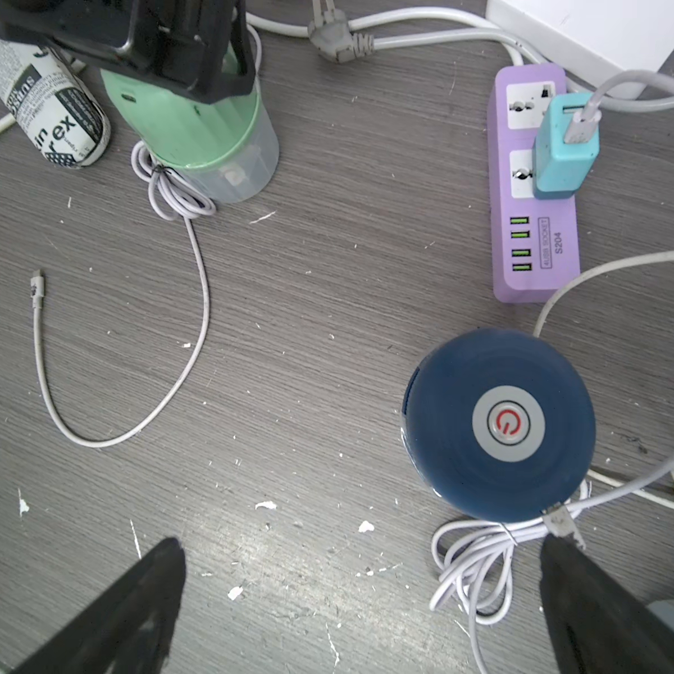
Query: Is the purple power strip at pixel x=535, y=251 left or right of the gripper, and by how much? Answer in m. No need to be exact. Positive means right.
Result: 0.11
Query: How far must I push the gripper forward so the fingertips line up with the purple power strip at pixel x=535, y=251? Answer in m. No need to be exact.
Result: 0.19
